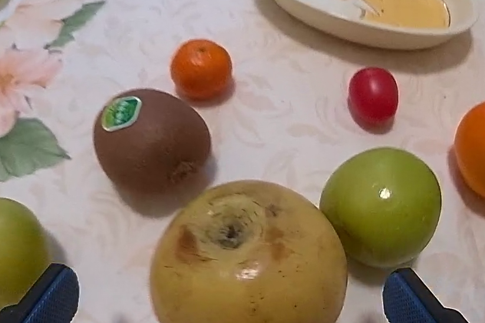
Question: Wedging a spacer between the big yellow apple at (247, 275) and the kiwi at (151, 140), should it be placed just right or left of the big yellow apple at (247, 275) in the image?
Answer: Left

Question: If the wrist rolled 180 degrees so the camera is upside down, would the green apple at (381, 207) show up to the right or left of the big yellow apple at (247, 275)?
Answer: Left

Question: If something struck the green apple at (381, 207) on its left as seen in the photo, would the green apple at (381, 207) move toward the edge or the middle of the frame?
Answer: The edge

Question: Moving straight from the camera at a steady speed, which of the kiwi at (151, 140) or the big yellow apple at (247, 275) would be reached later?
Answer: The kiwi

